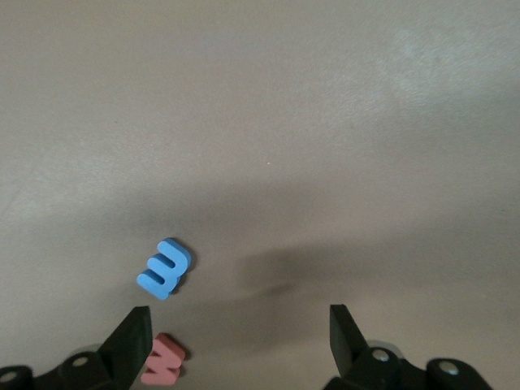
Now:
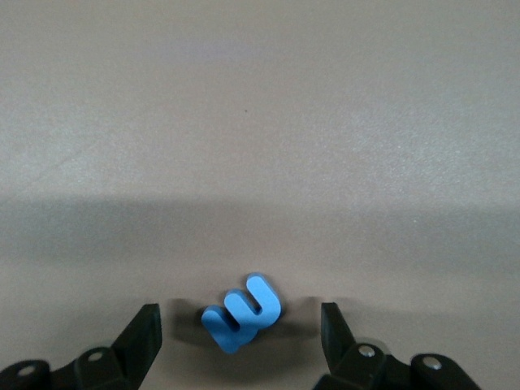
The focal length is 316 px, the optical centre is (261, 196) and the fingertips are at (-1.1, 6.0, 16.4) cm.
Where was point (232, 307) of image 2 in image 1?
[154, 267]
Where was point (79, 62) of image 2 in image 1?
out of view
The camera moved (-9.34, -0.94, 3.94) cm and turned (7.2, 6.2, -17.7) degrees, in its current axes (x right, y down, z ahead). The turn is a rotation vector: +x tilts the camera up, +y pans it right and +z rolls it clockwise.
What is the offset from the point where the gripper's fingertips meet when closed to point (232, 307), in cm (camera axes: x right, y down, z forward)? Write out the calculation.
Match in image 1: (154, 267)
Lens distortion: small
With the camera's turn undone = (154, 267) rotated by (-7.2, -6.2, 17.7) degrees = (86, 269)
Shift in x = 86 − 232 = -146 px
Pixels from centre = 86 − 261 = -175 px
Depth = (focal length × move right − pixels from centre × move ahead) ÷ shift = (316 × (-9.34) − (-175) × 3.94) ÷ (-146) = (-2951.44 − (-689.5)) ÷ (-146) = -2261.94 ÷ (-146) = 15.5 cm
Right of the camera = (x − centre x) × depth ÷ focal length = (232 − 261) × 15.5 ÷ 316 = -1.4 cm
Down from the camera = (y − centre y) × depth ÷ focal length = (307 − 196) × 15.5 ÷ 316 = 5.4 cm
Offset = (right, down, depth) − fingertips = (-1.4, 5.4, 15.5) − (-1.1, 6.0, 16.4) = (-0.3, -0.6, -0.9) cm
Between the fingers? yes
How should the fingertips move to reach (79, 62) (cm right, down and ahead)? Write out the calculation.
Match in image 1: out of view, so can't triangulate
Estimated depth ≈ 16.2 cm
Right of the camera ≈ -9.5 cm
Down from the camera ≈ -7.0 cm
Offset = (right, down, depth) − fingertips = (-9.5, -7.0, 16.2) − (-1.1, 6.0, 16.4) = (-8.4, -13.0, -0.2) cm
Between the fingers? no
